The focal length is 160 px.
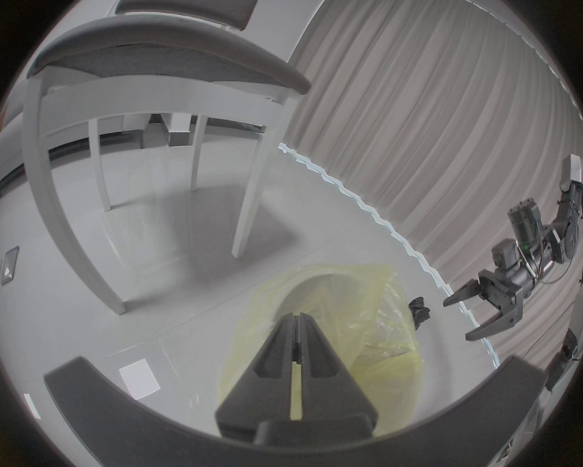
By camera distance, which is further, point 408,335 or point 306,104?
point 306,104

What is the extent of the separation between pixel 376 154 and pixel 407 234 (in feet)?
2.329

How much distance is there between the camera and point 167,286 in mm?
300

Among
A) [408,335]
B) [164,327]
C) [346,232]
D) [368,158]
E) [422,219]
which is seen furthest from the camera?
[368,158]

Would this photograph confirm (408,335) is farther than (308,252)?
No

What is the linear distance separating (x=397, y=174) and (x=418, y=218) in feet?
1.273

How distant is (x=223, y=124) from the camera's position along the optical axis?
1.487 metres

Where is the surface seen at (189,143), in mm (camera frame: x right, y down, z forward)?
(-707, -623, 863)

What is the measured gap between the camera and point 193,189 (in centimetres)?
56.1

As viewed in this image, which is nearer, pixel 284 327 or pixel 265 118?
pixel 284 327

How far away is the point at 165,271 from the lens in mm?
320

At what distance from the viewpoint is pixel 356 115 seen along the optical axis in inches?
44.62

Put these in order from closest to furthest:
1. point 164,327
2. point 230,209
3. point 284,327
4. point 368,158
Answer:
point 284,327 < point 164,327 < point 230,209 < point 368,158

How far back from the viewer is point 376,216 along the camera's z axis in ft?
4.140

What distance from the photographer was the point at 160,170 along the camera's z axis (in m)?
0.568

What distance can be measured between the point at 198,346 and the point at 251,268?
0.808 feet

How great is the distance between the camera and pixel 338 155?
4.348ft

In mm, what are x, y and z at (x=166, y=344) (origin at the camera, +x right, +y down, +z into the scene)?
(-251, 220, 219)

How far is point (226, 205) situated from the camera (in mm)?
589

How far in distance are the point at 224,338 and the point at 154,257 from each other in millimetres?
273

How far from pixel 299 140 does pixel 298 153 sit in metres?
0.162

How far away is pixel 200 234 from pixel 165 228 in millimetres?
111

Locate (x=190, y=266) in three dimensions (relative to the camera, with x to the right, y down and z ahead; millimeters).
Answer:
(-267, 83, 363)
